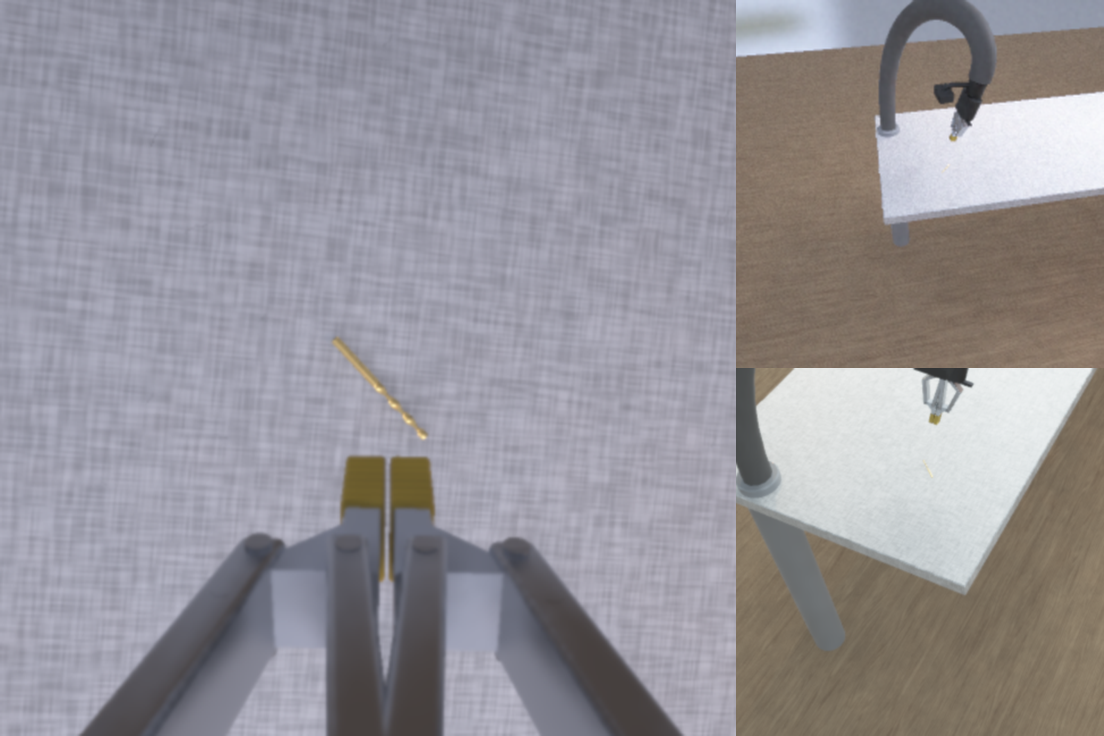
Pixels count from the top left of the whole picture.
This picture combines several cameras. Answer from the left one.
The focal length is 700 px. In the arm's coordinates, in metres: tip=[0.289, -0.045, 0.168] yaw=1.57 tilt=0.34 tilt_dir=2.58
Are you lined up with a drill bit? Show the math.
Drill bit: pixel (376, 384)
Where the gripper would land: (331, 418)
Gap right in the image ≈ 0.017 m
Gap up in the image ≈ 0.014 m
Image right, in the arm's axes = (cos(yaw), sin(yaw)) = (cos(1.57), sin(1.57)) = (0.001, 1.000)
Image up, in the arm's axes = (-sin(yaw), cos(yaw)) = (-1.000, 0.001)
Move = gap right × image right + gap up × image up = 0.017 × (0.001, 1.000) + 0.014 × (-1.000, 0.001) = (-0.014, 0.017) m
Goal = tip + move = (0.289, -0.045) + (-0.014, 0.017) = (0.275, -0.028) m
Length of the move = √((-0.014)² + 0.017²) = 0.022 m
Lined up (within 0.02 m)? 0.022 ≥ 0.02, so no
